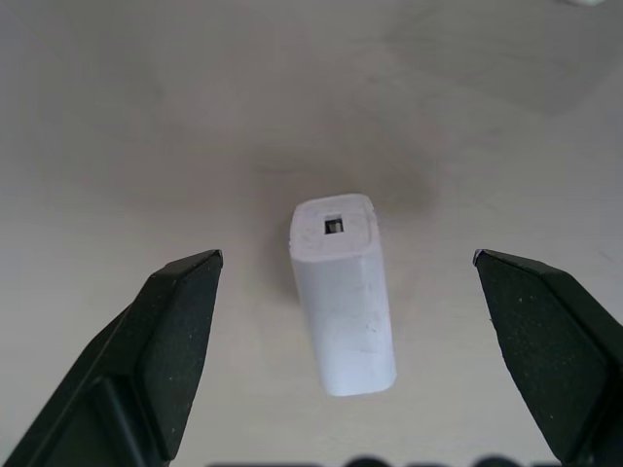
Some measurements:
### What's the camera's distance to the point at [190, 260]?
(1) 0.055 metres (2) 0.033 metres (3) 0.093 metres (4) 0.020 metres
3

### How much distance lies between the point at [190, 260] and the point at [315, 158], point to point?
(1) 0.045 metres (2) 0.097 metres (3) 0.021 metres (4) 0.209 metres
1

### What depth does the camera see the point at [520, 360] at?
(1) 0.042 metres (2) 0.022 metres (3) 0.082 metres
3

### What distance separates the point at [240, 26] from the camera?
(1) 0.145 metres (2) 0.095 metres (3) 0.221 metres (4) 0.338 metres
2

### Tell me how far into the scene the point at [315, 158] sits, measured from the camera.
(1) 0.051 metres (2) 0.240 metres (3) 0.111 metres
3

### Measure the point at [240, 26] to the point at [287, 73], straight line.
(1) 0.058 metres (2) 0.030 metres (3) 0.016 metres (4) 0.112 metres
3

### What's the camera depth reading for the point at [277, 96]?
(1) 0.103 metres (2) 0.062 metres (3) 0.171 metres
1

